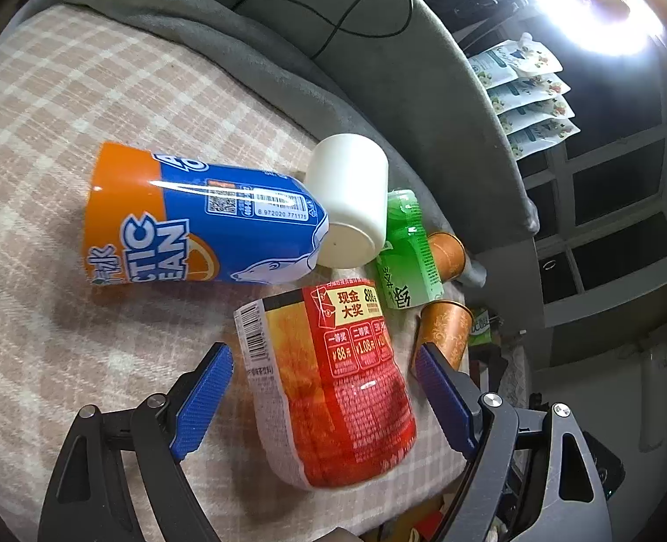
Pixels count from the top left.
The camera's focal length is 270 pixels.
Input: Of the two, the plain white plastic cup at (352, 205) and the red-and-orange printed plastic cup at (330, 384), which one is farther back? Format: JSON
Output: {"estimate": "plain white plastic cup"}
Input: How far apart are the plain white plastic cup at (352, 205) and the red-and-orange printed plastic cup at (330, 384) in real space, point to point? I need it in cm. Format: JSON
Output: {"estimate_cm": 11.2}
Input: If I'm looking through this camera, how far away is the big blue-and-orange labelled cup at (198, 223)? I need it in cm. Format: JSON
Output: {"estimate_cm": 9.4}
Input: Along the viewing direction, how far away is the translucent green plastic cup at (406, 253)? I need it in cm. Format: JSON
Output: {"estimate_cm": 24.9}
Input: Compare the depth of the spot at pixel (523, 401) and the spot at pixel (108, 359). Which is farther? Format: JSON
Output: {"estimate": "spot at pixel (523, 401)"}
